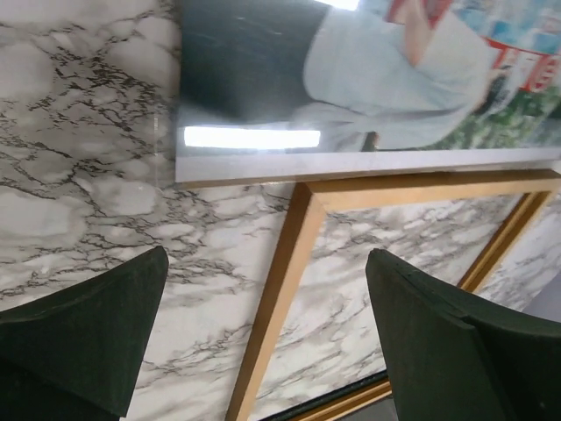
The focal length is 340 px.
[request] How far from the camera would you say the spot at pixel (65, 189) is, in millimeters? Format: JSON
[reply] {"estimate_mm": 158}
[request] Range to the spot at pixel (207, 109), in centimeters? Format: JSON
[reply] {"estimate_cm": 16.0}
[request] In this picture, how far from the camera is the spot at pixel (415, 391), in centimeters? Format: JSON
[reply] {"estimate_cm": 9.7}
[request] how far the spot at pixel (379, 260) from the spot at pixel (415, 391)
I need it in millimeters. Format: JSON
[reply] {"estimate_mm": 46}
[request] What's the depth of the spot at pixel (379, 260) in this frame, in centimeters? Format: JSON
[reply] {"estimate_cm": 12.9}
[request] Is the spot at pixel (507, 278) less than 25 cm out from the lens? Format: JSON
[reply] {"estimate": false}
